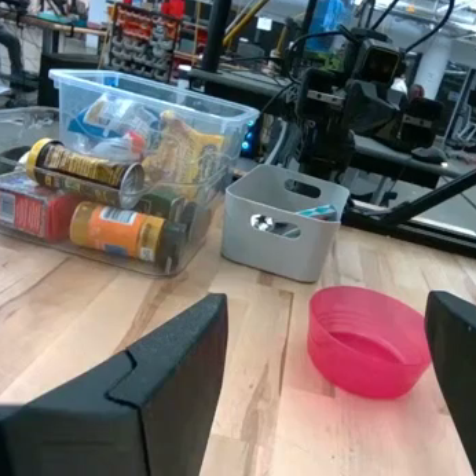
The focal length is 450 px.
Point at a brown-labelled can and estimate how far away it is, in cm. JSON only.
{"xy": [102, 179], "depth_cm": 44.6}
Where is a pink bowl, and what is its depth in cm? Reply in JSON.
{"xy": [372, 333], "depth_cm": 44.4}
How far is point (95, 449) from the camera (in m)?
0.049
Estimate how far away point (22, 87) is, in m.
4.277
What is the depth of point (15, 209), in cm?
44.6
